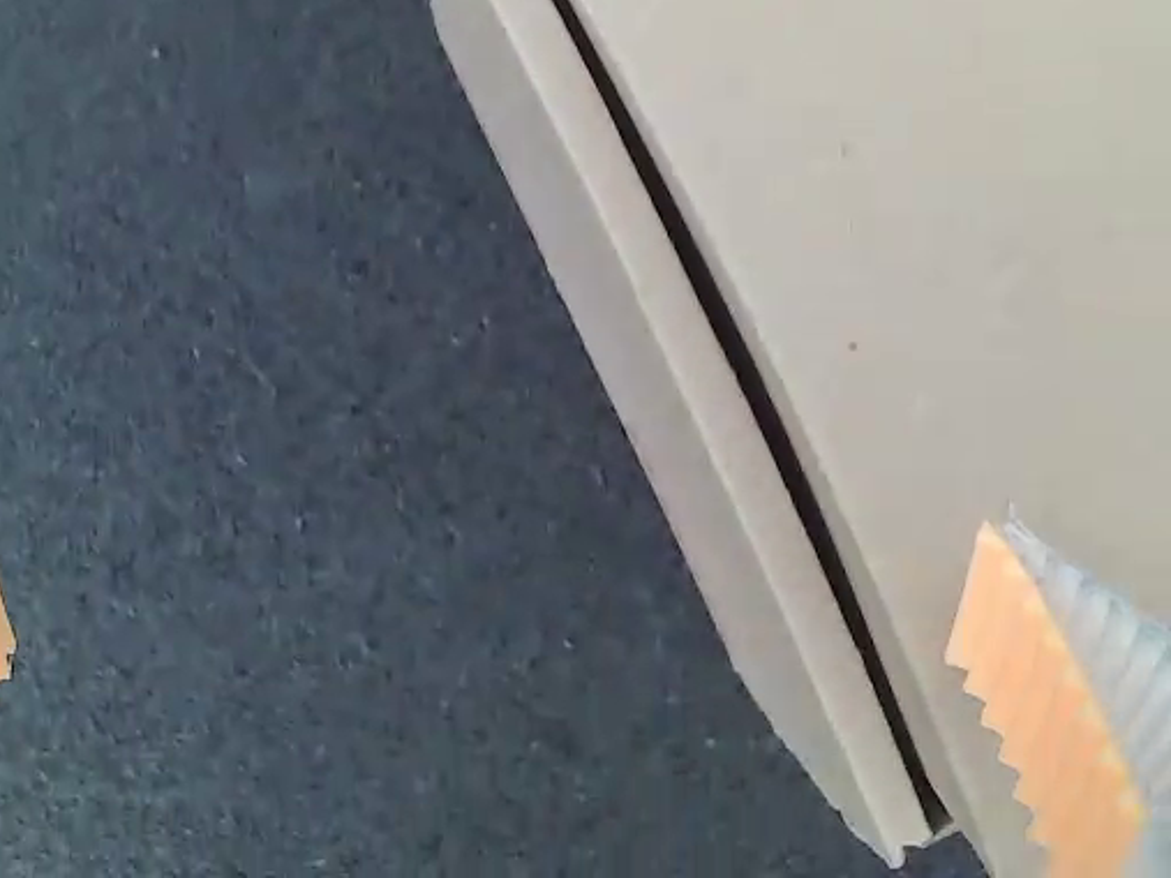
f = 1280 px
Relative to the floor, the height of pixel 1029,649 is 0.11 meters.
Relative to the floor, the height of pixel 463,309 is 0.00 meters.
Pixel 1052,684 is 0.12 meters above the floor.
